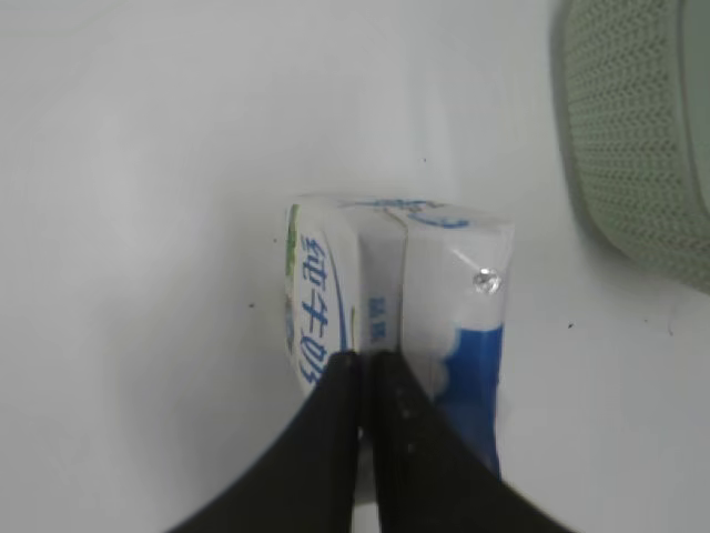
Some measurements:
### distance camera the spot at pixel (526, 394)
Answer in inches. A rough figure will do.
10

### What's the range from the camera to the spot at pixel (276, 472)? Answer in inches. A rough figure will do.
3

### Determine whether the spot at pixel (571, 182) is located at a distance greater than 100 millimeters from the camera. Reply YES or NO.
YES

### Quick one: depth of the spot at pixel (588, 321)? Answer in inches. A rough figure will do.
10

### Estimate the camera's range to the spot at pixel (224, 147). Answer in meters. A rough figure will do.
0.21

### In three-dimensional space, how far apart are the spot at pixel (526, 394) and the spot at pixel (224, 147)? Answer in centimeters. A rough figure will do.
17

